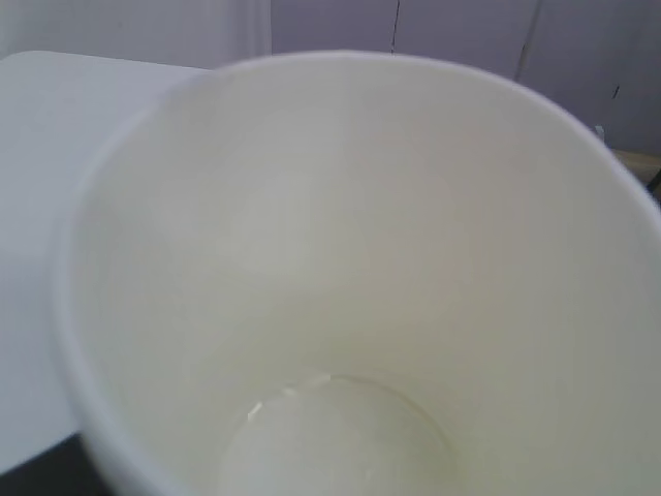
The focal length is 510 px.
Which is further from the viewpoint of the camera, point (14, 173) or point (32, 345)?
point (14, 173)

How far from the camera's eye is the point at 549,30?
1343mm

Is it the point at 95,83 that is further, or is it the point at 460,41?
the point at 460,41

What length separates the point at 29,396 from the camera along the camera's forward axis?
10.10 inches

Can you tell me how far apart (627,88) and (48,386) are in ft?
5.27

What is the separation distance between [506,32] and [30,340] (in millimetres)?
1364

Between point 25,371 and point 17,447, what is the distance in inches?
1.72

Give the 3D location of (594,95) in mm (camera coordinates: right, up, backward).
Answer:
(754, 388, -1467)

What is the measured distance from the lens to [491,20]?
4.348 ft

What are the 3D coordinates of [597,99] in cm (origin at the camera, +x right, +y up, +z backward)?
(76.8, 37.8, -147.6)

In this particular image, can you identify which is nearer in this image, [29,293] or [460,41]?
[29,293]

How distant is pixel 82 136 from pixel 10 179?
78 millimetres

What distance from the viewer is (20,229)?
35.4 cm

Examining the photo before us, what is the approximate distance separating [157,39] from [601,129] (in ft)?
4.20

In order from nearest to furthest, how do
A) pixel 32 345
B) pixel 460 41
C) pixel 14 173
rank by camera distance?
1. pixel 32 345
2. pixel 14 173
3. pixel 460 41

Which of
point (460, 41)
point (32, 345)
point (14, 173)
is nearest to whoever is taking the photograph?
point (32, 345)

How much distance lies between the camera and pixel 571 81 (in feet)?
4.73

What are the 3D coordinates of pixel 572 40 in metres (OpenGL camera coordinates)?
(0.642, 0.505, -1.360)

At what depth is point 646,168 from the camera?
157.5cm

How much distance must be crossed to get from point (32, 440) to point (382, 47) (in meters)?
1.33

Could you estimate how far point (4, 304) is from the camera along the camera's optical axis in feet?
0.99

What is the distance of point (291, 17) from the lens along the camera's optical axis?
1352mm

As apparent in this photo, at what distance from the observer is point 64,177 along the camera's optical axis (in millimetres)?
408
